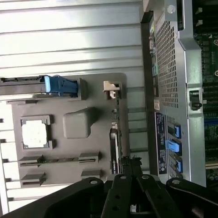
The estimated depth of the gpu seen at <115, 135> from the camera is 26.9 cm.
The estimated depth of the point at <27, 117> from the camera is 33.6 cm.
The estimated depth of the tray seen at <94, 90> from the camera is 33.8 cm.
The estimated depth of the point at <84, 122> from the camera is 20.1 cm.
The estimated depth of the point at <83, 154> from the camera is 34.1 cm.
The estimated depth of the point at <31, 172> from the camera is 35.1 cm.
